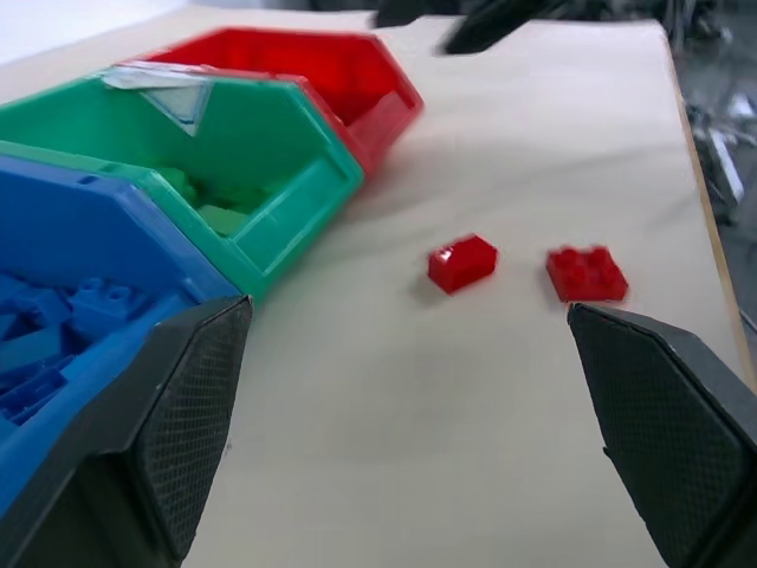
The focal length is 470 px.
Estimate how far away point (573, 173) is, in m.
0.323
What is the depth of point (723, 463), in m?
0.058
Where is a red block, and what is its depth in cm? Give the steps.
Location: (466, 260)
Endpoints: (431, 278), (492, 247)
Apparent size = √((492 - 431)² + (278 - 247)²) = 68 px
Real size ≈ 3.6 cm
Distance = focal length × real size / apparent size = 470 × 3.6 / 68 = 24.9 cm
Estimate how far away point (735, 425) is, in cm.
5.7
